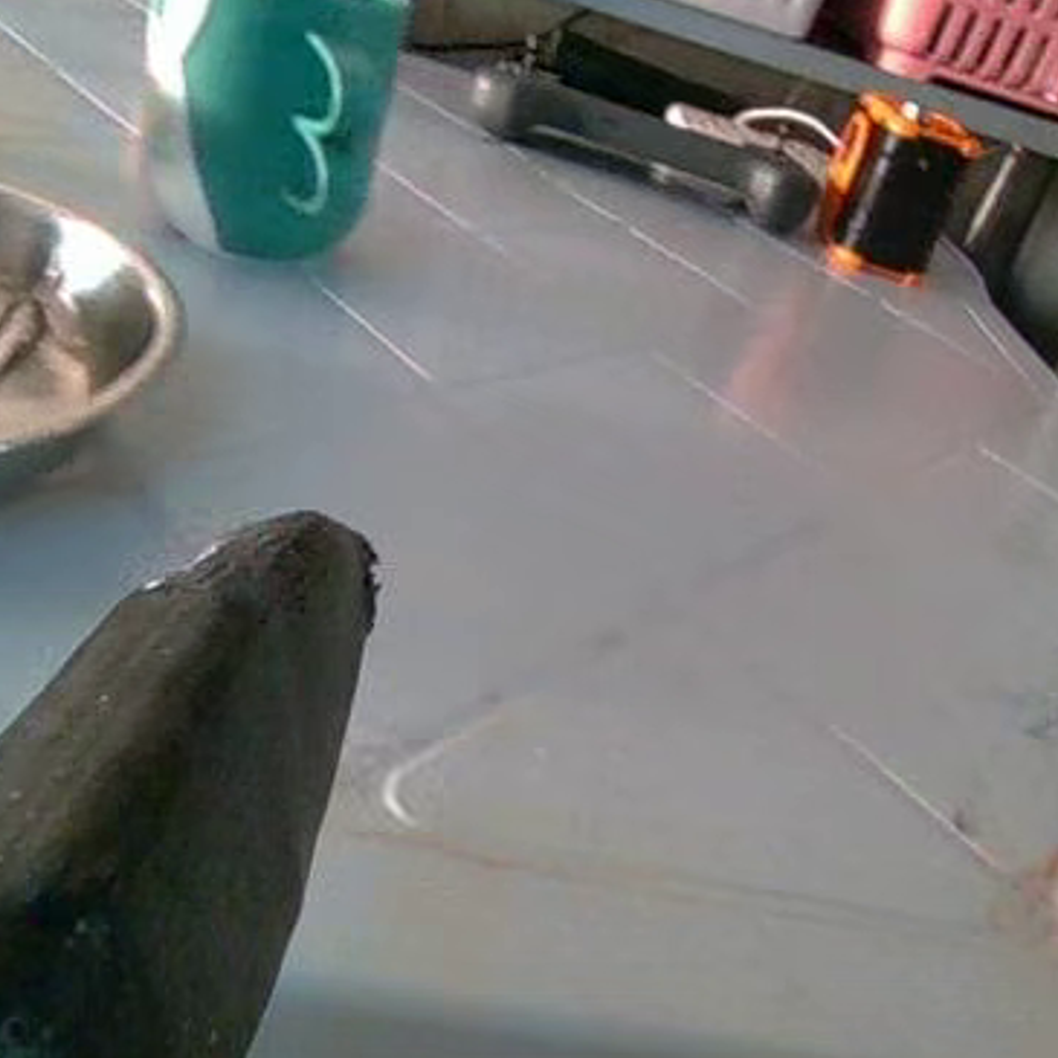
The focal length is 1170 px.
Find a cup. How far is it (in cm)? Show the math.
Location: (271, 44)
Edges: (150, 73), (381, 126)
Apparent size = √((381 − 150)² + (126 − 73)²) = 237 px
Actual size ≈ 7.4 cm
Distance from the camera = focal length × actual size ÷ apparent size = 1170 × 7.4 ÷ 237 = 36.5 cm
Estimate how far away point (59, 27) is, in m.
0.606
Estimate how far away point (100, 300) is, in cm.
29.8
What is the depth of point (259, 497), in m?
0.284
